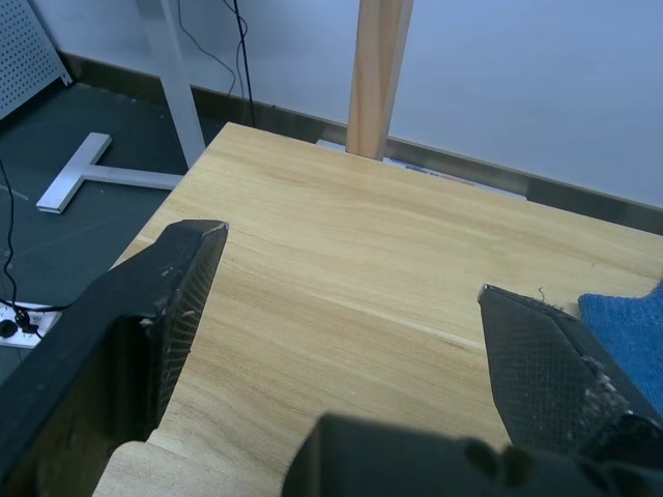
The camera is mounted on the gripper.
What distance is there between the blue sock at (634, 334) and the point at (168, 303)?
approximately 22.1 centimetres
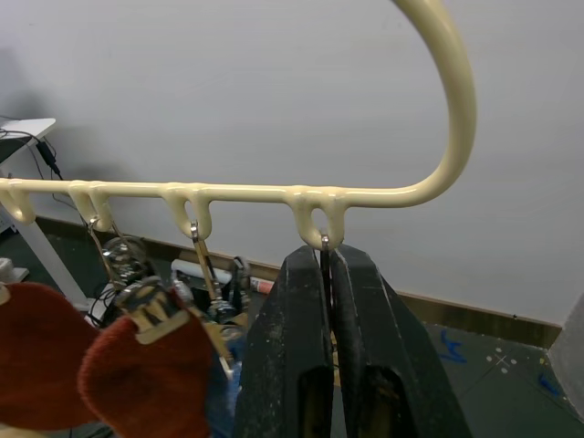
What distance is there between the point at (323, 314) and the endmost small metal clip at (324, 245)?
approximately 2.9 centimetres
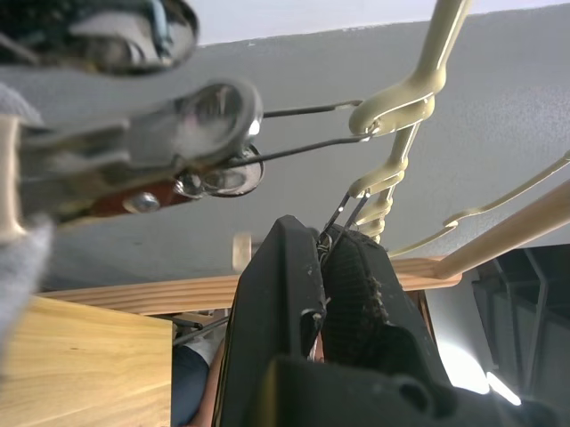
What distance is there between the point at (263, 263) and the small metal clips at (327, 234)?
approximately 2.5 centimetres
